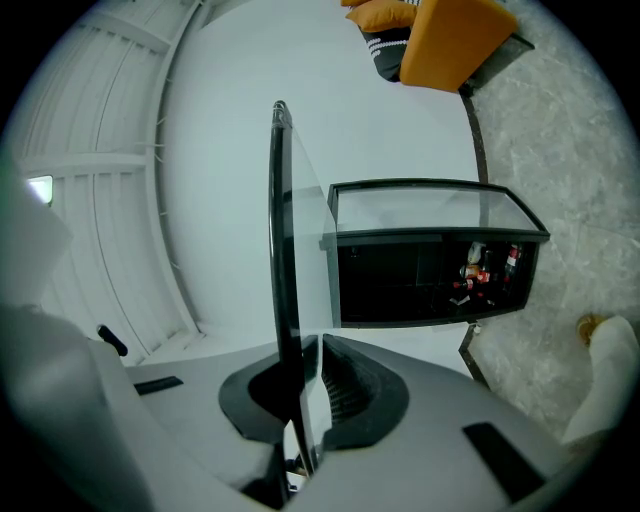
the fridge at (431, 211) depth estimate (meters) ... 0.72
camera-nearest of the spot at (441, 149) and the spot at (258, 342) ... spot at (441, 149)
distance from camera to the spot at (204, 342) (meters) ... 1.29
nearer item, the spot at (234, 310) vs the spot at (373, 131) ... spot at (373, 131)
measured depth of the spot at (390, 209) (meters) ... 0.76
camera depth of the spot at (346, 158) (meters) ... 0.75
